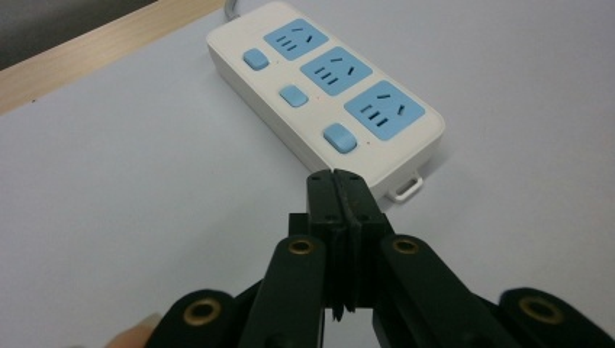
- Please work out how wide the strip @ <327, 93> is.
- Around 77 millimeters, I'd say.
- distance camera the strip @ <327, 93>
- That's 189 millimeters.
